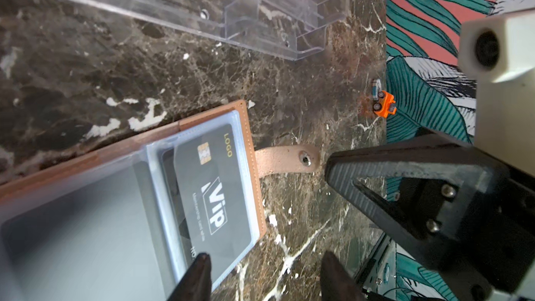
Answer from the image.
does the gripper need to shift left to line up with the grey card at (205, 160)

Yes

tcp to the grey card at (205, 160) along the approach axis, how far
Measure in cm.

6.7

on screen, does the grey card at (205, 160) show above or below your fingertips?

Above

